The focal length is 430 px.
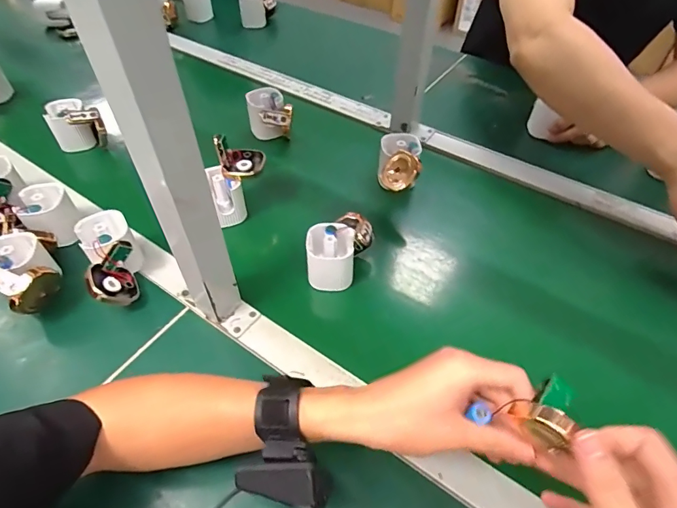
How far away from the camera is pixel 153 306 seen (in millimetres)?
496

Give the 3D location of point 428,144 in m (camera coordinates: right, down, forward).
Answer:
(0.150, -0.184, 0.719)

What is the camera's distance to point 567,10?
22.48 inches

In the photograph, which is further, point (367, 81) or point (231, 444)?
point (367, 81)

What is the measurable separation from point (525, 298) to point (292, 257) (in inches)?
12.30

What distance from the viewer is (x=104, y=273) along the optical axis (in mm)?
481

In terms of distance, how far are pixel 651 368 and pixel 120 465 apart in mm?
559

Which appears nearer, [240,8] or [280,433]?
[280,433]

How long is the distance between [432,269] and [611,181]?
43.7cm

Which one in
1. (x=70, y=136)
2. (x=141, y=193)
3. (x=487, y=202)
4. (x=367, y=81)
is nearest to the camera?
(x=487, y=202)

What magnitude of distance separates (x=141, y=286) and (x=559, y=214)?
573mm

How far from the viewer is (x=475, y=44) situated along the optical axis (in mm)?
1066

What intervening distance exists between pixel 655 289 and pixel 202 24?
3.588 ft

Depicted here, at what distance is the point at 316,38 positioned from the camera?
1.103 metres

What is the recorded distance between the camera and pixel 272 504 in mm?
368

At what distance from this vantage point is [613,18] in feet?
2.653

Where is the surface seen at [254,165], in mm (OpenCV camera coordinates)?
(-113, -118, 565)

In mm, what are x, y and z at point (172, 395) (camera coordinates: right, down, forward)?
(-135, 114, 344)

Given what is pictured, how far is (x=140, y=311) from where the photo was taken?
495mm

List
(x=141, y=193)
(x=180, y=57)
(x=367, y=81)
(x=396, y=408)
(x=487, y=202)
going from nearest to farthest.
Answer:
(x=396, y=408) → (x=487, y=202) → (x=141, y=193) → (x=180, y=57) → (x=367, y=81)

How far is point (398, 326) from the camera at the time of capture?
55.5 cm

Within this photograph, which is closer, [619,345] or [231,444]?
[231,444]

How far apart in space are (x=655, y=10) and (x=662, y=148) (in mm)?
481
